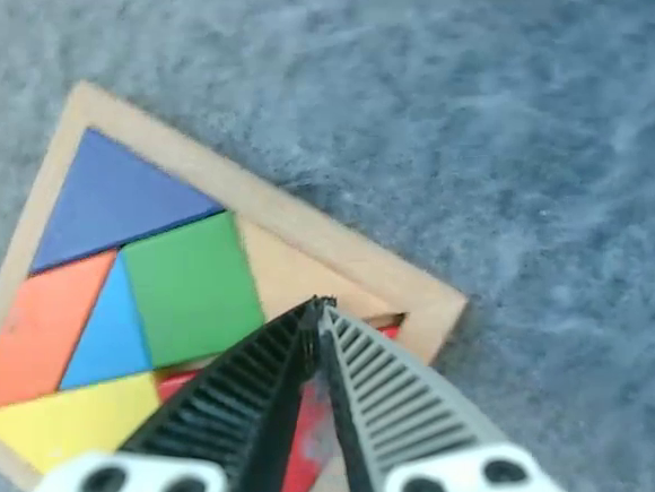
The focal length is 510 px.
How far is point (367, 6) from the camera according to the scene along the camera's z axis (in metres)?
0.123

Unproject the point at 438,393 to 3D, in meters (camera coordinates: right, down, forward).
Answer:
(0.020, 0.026, 0.092)

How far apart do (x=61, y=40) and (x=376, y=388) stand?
0.139 m

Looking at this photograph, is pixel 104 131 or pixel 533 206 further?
pixel 104 131

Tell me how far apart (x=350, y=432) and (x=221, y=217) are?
0.209 ft

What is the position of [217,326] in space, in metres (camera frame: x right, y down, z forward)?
(-0.028, 0.021, 0.132)

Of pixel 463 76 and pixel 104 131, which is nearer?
pixel 463 76

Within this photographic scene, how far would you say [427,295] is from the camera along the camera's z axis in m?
0.118

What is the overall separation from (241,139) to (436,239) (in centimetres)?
5.8

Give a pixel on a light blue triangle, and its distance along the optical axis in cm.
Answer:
(107, 336), 14.3 cm

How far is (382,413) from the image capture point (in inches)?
3.53

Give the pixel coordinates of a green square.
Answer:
(192, 285)

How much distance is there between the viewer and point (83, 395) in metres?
0.146

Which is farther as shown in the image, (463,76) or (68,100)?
(68,100)

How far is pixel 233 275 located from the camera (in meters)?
0.130

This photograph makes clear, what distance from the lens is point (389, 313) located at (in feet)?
0.405

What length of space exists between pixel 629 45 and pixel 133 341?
5.46 inches

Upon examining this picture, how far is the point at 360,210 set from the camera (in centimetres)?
12.8

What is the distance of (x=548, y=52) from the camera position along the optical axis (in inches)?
4.37
